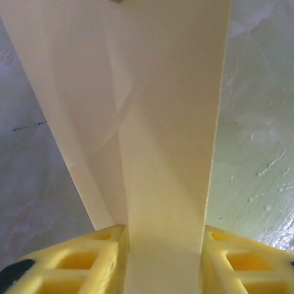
The camera's distance to the spot at pixel (163,126) comes out to 10.6 centimeters.
The paper at pixel (158,122) has a depth from the camera of 10.7 centimeters.
The camera's distance to the spot at pixel (98,75) comes out to 11.5 centimeters.
The range from the camera to the spot at pixel (12,147) is 12.0 centimeters.
